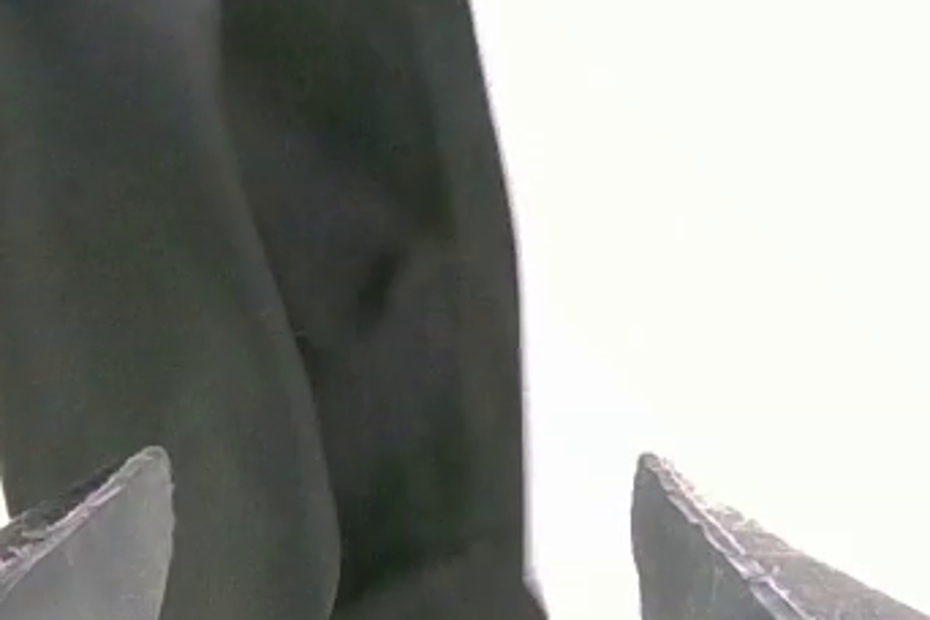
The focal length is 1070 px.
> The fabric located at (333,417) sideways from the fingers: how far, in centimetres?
Just about 2.7 centimetres to the left.
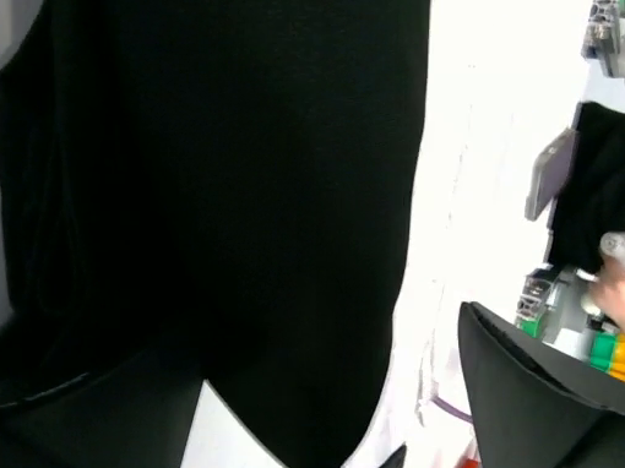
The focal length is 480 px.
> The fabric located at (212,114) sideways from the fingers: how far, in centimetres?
Just about 2.0 centimetres to the left.
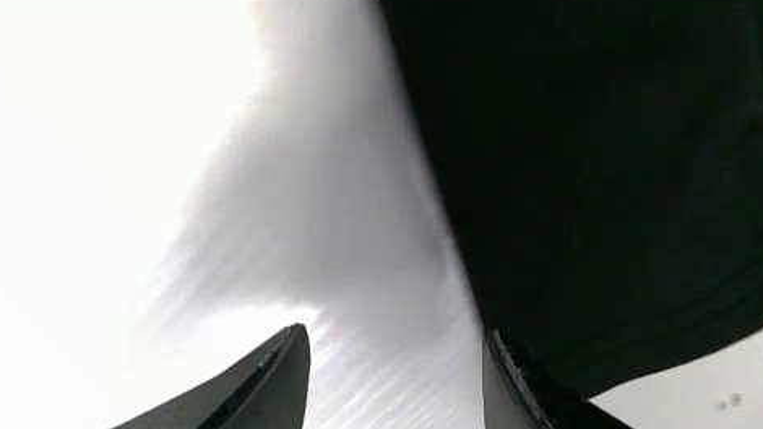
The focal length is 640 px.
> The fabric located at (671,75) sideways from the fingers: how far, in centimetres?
Just about 7.3 centimetres to the right.
